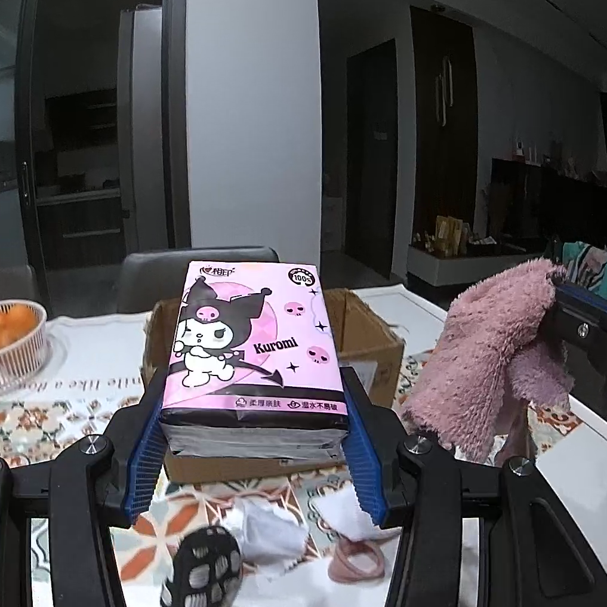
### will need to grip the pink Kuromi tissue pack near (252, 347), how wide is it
~50 millimetres.

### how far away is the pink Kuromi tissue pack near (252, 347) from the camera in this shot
~107 millimetres.

